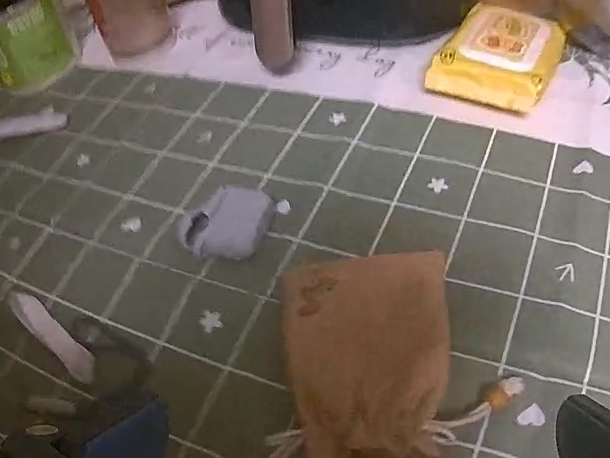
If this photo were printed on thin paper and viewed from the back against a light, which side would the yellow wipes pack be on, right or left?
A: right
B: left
B
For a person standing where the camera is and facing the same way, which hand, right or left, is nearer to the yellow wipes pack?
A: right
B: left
A
